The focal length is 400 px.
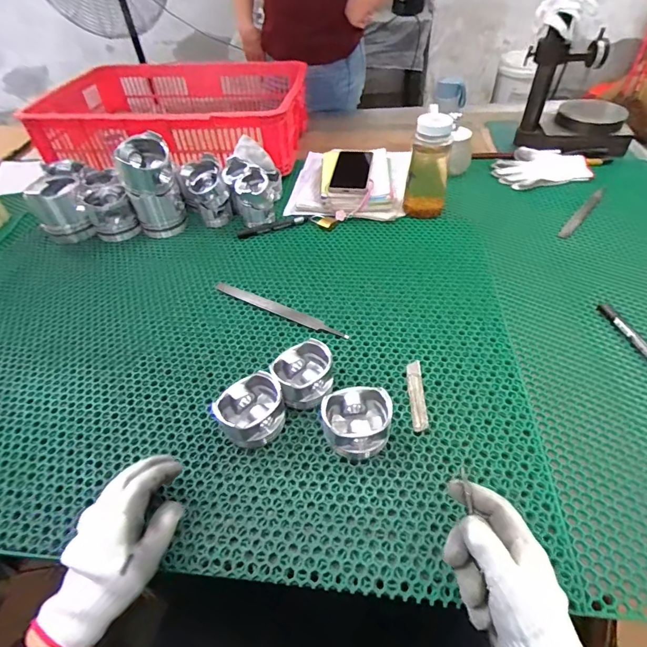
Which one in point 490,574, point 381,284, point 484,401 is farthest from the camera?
point 381,284

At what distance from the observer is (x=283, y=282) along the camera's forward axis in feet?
2.207

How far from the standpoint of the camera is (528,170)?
88.1cm

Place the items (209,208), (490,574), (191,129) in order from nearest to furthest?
(490,574)
(209,208)
(191,129)

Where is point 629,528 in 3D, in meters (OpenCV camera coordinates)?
(0.294, 0.197, 0.389)

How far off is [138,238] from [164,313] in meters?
0.253

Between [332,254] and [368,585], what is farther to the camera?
[332,254]

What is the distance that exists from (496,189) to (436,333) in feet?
1.493

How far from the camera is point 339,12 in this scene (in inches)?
41.88

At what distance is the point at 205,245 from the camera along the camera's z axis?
768 millimetres

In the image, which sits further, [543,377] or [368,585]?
[543,377]

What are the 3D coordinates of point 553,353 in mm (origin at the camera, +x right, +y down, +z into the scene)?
(313, 41, 551)

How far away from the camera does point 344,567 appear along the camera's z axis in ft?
1.243

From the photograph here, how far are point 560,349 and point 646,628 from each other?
2.296 ft

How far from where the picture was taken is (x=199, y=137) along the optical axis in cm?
86.4

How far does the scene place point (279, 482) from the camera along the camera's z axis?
0.441 m

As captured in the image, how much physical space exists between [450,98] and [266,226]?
0.527 meters

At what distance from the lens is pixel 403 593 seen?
365 millimetres

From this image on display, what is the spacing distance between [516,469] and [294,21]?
1171 mm

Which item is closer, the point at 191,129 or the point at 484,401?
the point at 484,401

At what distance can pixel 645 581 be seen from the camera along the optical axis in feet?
1.178

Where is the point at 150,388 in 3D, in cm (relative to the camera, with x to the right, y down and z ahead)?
(-23.3, 8.7, 54.4)

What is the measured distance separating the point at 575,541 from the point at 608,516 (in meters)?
0.046
